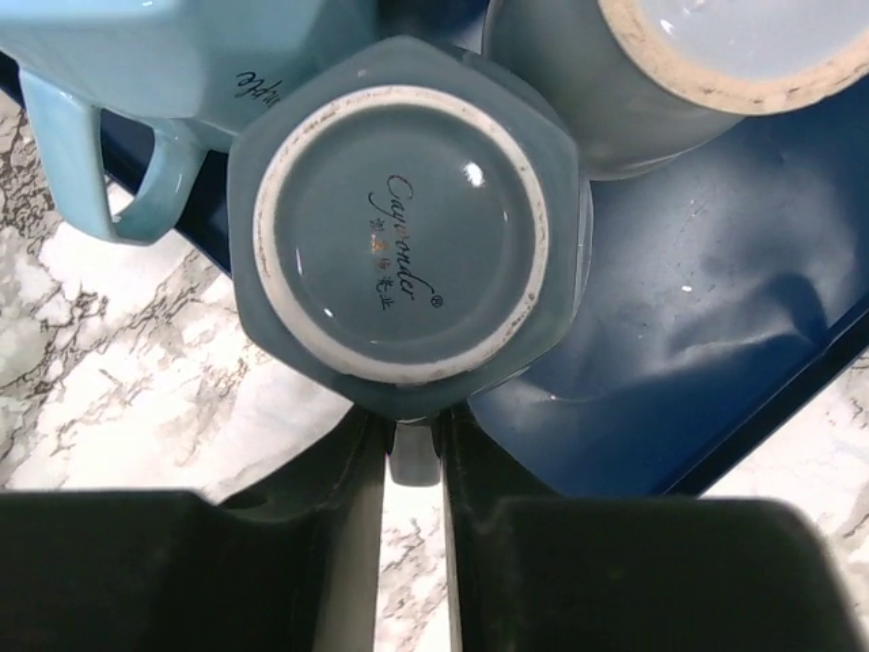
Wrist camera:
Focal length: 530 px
<question>in the photo, does the small handle have to go down or up to get to the blue tray located at 725,309?</question>
<answer>down</answer>
<question>Would the robot find the mug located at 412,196 too wide for its fingers, which open to 10 cm?</question>
<answer>no</answer>
<question>If a person carried the blue tray located at 725,309 to the small handle, would they be moving it farther from the camera or closer to the camera?</question>
<answer>closer</answer>
<question>Which way, left or right, should the small handle be dragged across the image to reach the mug?</question>
<answer>right</answer>
<question>camera-relative depth of the blue tray located at 725,309 versus the mug: closer or farther?</question>
<answer>farther</answer>
